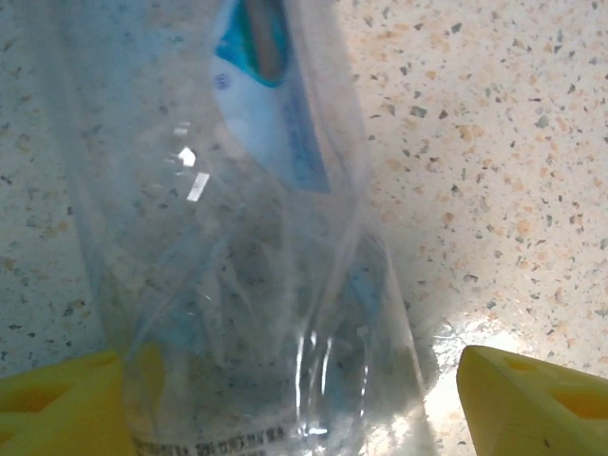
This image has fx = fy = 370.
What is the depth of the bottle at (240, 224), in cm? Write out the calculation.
Real span ~ 7.9 cm
Edge pixels: (86, 263), (367, 192)
Span in the image = sqrt((367 - 86)**2 + (263 - 192)**2) = 290 px
Distance from the camera = focal length * real span / span in the image = 370 * 7.9 / 290 = 10.1 cm
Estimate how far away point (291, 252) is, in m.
0.10
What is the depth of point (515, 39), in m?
0.11
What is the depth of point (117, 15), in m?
0.10
